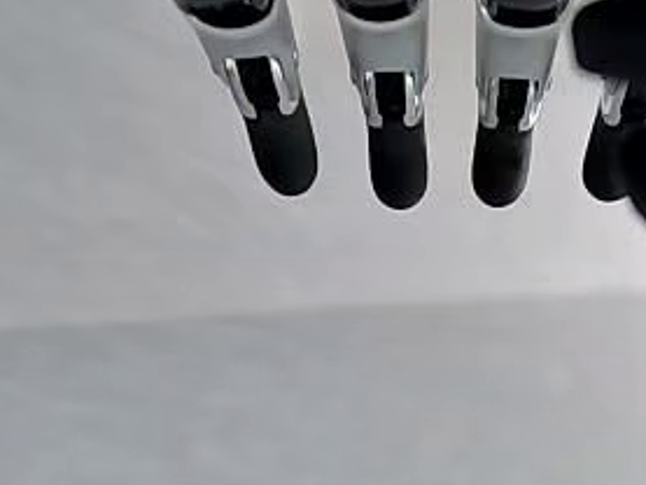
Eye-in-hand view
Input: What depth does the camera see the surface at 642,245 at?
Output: Looks like 1.132 metres.
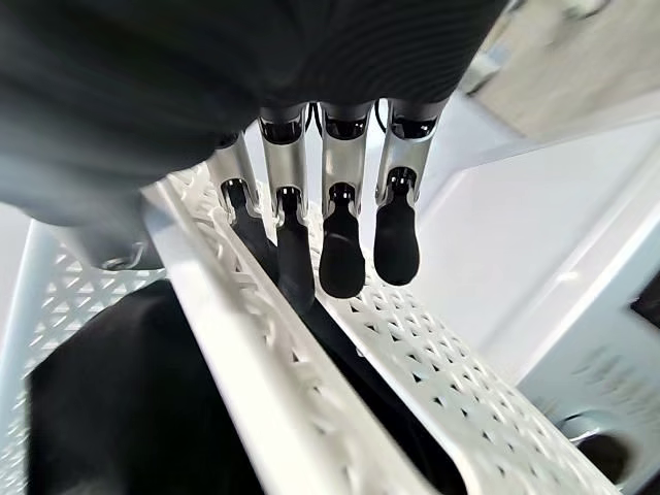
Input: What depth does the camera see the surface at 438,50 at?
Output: Looks like 0.067 metres.
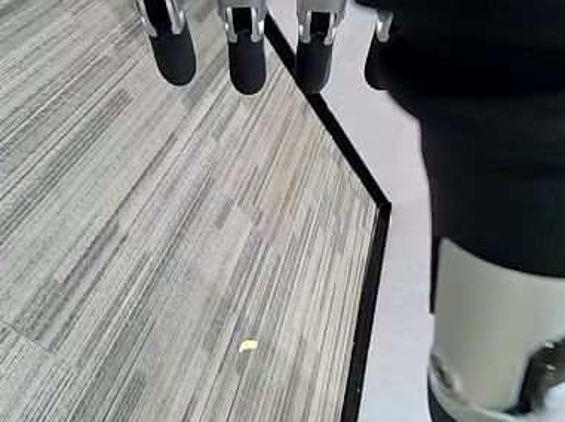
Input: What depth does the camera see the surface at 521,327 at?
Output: Looks like 0.098 metres.
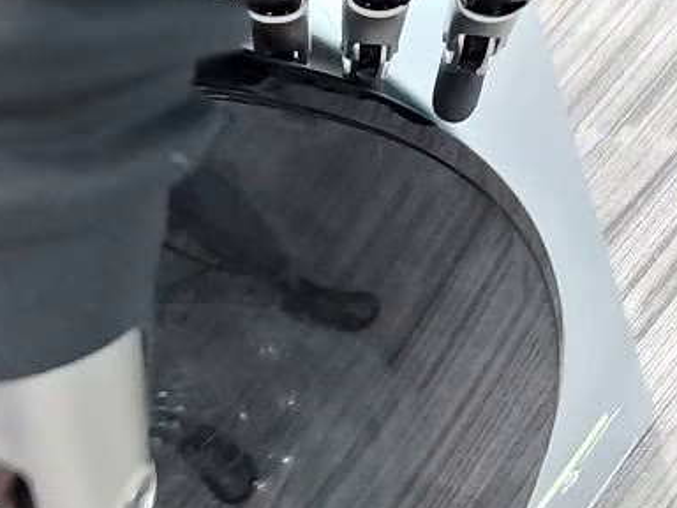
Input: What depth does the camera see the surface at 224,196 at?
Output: Looks like 0.152 metres.
